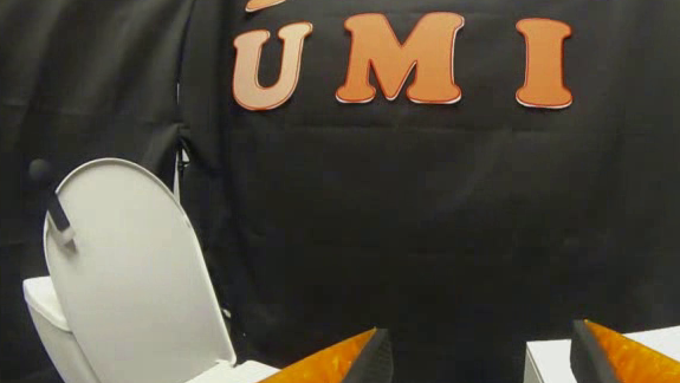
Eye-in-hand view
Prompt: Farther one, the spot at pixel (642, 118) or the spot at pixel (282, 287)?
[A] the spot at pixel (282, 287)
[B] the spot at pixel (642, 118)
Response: A

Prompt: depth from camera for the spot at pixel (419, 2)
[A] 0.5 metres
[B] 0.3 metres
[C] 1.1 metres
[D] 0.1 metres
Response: C

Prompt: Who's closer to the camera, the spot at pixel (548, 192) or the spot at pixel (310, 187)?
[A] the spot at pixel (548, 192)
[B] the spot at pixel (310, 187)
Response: A

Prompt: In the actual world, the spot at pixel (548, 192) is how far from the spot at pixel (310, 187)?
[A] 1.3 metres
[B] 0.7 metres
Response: B

